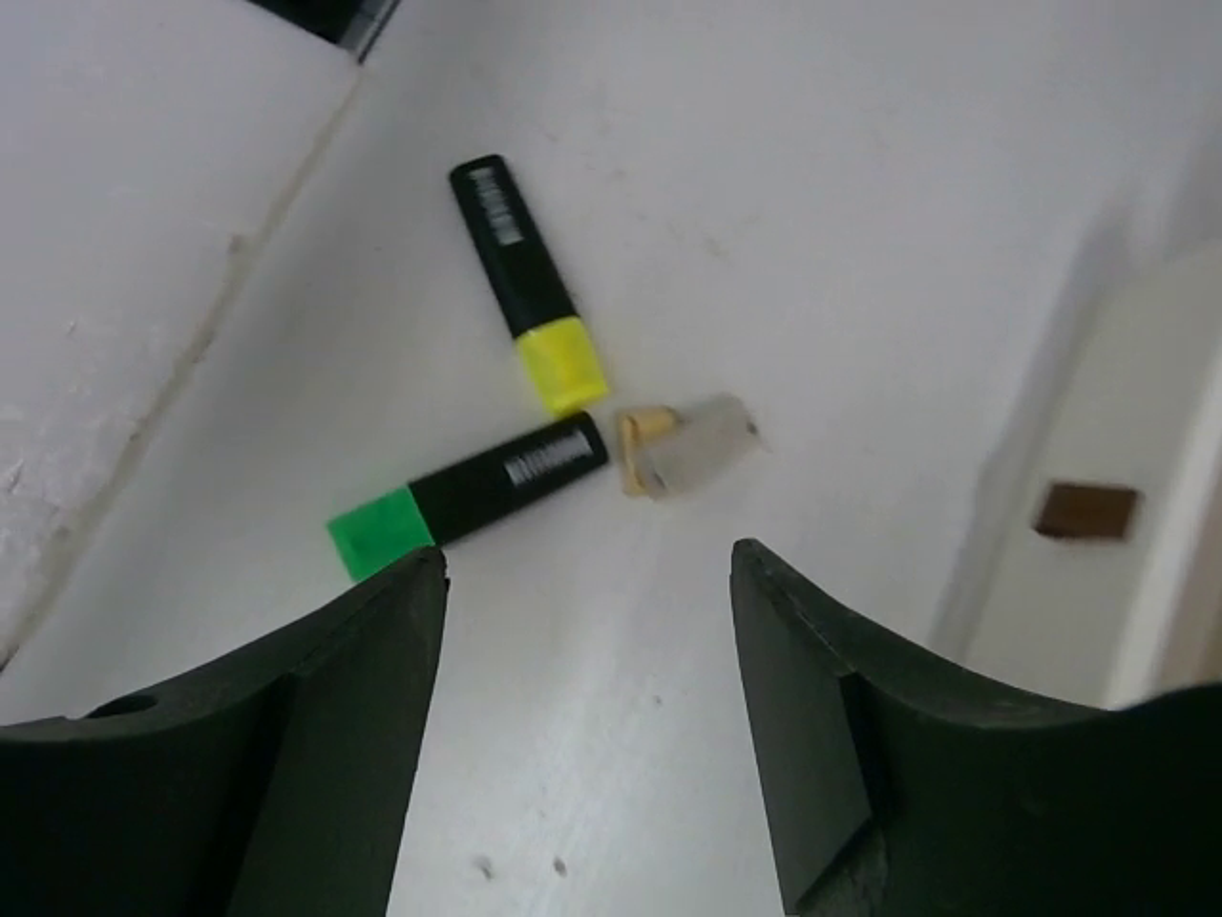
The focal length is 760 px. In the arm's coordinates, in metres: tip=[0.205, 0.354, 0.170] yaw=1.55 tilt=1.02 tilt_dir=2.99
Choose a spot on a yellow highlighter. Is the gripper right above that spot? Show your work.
Yellow highlighter: pixel (554, 342)
Spot straight below the gripper: (524, 565)
Error right in the picture ≈ 0.009 m
Error up in the picture ≈ 0.082 m
Picture right, in the arm's axes = (cos(yaw), sin(yaw)) = (cos(1.55), sin(1.55)) = (0.021, 1.000)
Picture up, in the arm's axes = (-sin(yaw), cos(yaw)) = (-1.000, 0.021)
Move = error right × picture right + error up × picture up = 0.009 × (0.021, 1.000) + 0.082 × (-1.000, 0.021) = (-0.082, 0.011) m
Goal = tip + move = (0.205, 0.354) + (-0.082, 0.011) = (0.123, 0.365) m
Distance to move = √((-0.082)² + 0.011²) = 0.083 m
Lined up (within 0.02 m)? 0.083 ≥ 0.02, so no
